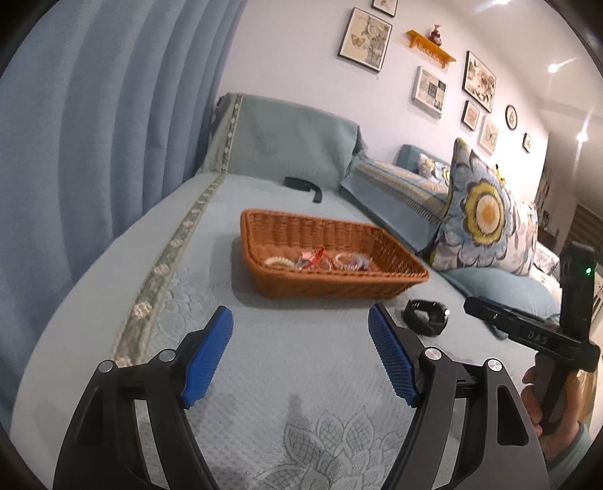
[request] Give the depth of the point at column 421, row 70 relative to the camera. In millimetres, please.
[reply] approx. 1118 millimetres
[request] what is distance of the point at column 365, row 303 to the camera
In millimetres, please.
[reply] approx. 333 millimetres
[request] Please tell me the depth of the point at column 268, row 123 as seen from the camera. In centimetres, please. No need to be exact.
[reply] approx. 106 centimetres
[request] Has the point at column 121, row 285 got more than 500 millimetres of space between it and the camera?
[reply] no
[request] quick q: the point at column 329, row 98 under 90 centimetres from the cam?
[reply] no
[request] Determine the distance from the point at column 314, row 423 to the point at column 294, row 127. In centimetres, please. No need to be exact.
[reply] approx. 123 centimetres
